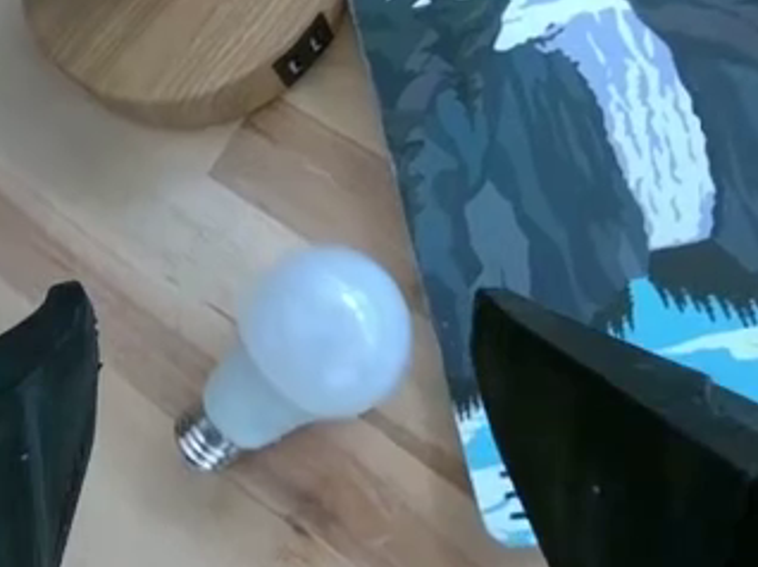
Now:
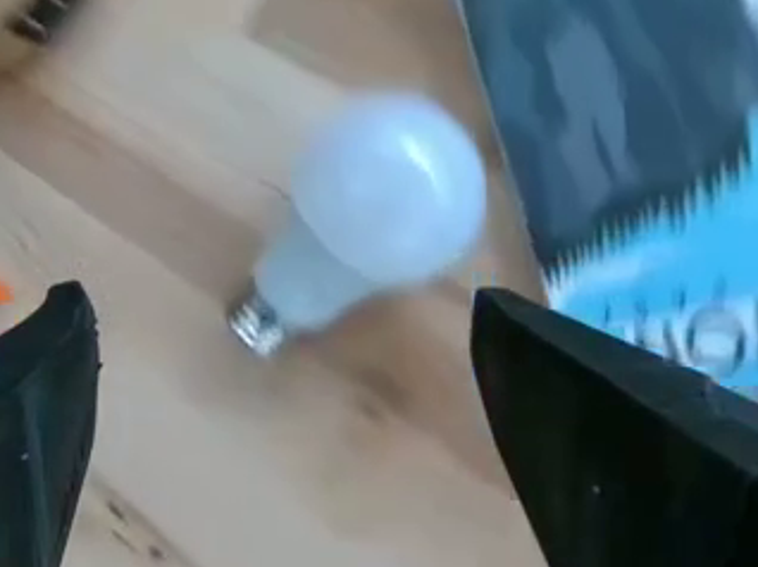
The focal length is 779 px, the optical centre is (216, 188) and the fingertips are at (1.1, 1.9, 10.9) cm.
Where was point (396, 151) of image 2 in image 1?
[329, 293]
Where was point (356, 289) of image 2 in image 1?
[293, 418]
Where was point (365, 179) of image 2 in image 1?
[301, 317]
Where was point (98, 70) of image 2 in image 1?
[76, 201]
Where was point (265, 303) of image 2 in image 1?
[211, 423]
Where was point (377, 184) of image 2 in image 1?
[316, 323]
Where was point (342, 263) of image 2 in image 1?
[282, 394]
